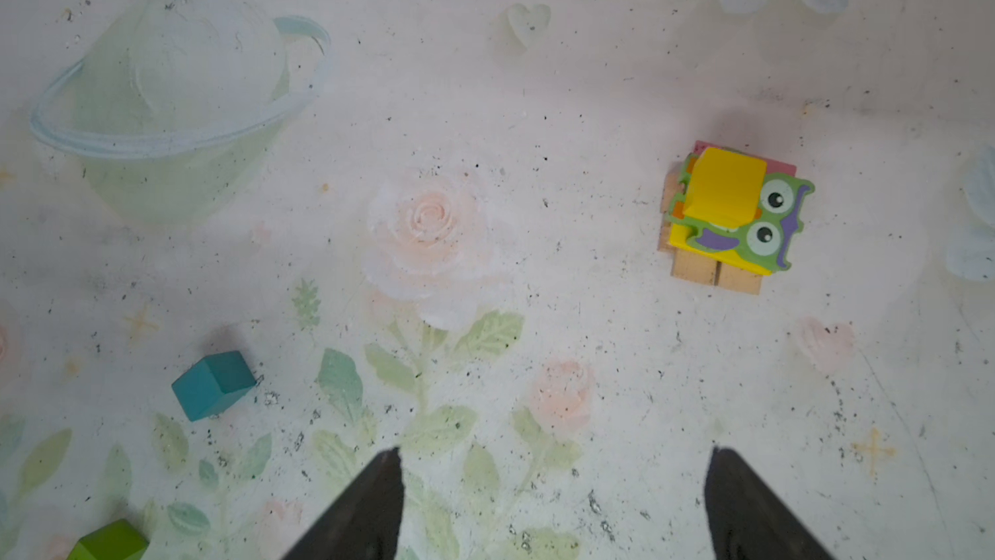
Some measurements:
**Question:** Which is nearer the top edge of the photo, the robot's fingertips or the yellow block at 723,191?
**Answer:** the yellow block at 723,191

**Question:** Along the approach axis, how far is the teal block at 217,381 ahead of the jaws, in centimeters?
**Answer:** 16.6

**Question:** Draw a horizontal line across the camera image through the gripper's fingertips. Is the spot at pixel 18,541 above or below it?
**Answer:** below

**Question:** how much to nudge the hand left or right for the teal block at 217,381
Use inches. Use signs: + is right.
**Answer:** -9.0

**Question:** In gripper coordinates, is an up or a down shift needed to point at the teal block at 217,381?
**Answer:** down

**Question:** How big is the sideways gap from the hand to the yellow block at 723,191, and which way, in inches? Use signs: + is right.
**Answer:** 3.3

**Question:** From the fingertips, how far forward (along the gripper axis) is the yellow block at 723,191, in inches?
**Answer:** 5.4

